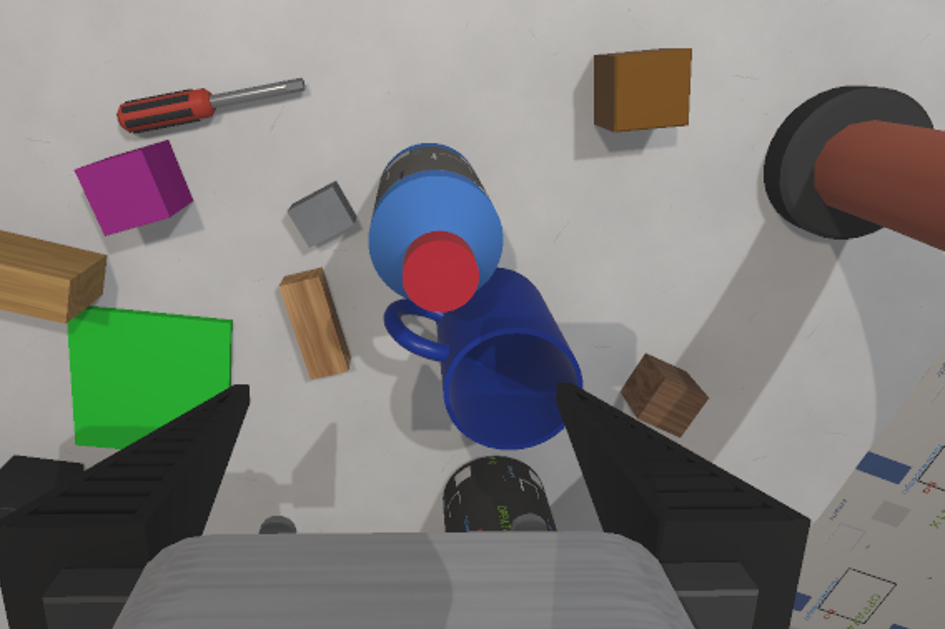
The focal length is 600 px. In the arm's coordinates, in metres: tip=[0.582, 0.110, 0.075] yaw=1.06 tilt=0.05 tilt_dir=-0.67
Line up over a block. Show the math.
Block: pixel (321, 213)
Spot straight below the gripper: (405, 265)
Error right in the picture ≈ -0.050 m
Error up in the picture ≈ -0.013 m (measured in the arm's xy plane; from this camera angle, the point appears above the landing spot)
Picture right, in the arm's axes = (cos(yaw), sin(yaw)) = (cos(1.06), sin(1.06)) = (0.489, 0.872)
Picture up, in the arm's axes = (-sin(yaw), cos(yaw)) = (-0.872, 0.489)
Move = error right × picture right + error up × picture up = -0.050 × (0.489, 0.872) + (-0.013) × (-0.872, 0.489) = (-0.013, -0.050) m
Target = tip + move = (0.582, 0.110) + (-0.013, -0.050) = (0.569, 0.060) m
Length of the move = √((-0.013)² + (-0.050)²) = 0.052 m
Lined up before the move (within 0.02 m)? 0.052 ≥ 0.02, so no
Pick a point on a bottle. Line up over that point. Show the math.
Bottle: pixel (433, 228)
Spot straight below the gripper: (405, 265)
Error right in the picture ≈ 0.012 m
Error up in the picture ≈ 0.010 m
Picture right, in the arm's axes = (cos(yaw), sin(yaw)) = (cos(1.06), sin(1.06)) = (0.489, 0.872)
Picture up, in the arm's axes = (-sin(yaw), cos(yaw)) = (-0.872, 0.489)
Move = error right × picture right + error up × picture up = 0.012 × (0.489, 0.872) + 0.010 × (-0.872, 0.489) = (-0.003, 0.015) m
Target = tip + move = (0.582, 0.110) + (-0.003, 0.015) = (0.579, 0.125) m
Length of the move = √((-0.003)² + 0.015²) = 0.015 m
Lined up before the move (within 0.02 m)? 0.015 < 0.02, so yes
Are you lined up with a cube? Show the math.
Cube: pixel (643, 89)
Spot straight below the gripper: (405, 265)
Error right in the picture ≈ 0.124 m
Error up in the picture ≈ 0.061 m
Picture right, in the arm's axes = (cos(yaw), sin(yaw)) = (cos(1.06), sin(1.06)) = (0.489, 0.872)
Picture up, in the arm's axes = (-sin(yaw), cos(yaw)) = (-0.872, 0.489)
Move = error right × picture right + error up × picture up = 0.124 × (0.489, 0.872) + 0.061 × (-0.872, 0.489) = (0.007, 0.138) m
Target = tip + move = (0.582, 0.110) + (0.007, 0.138) = (0.589, 0.248) m
Length of the move = √(0.007² + 0.138²) = 0.138 m
Lined up (within 0.02 m)? 0.138 ≥ 0.02, so no
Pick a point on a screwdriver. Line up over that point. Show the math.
Screwdriver: pixel (192, 105)
Spot straight below the gripper: (405, 265)
Error right in the picture ≈ -0.121 m
Error up in the picture ≈ 0.049 m
Picture right, in the arm's axes = (cos(yaw), sin(yaw)) = (cos(1.06), sin(1.06)) = (0.489, 0.872)
Picture up, in the arm's axes = (-sin(yaw), cos(yaw)) = (-0.872, 0.489)
Move = error right × picture right + error up × picture up = -0.121 × (0.489, 0.872) + 0.049 × (-0.872, 0.489) = (-0.102, -0.082) m
Target = tip + move = (0.582, 0.110) + (-0.102, -0.082) = (0.480, 0.028) m
Length of the move = √((-0.102)² + (-0.082)²) = 0.131 m
Lined up before the move (within 0.02 m)? 0.131 ≥ 0.02, so no
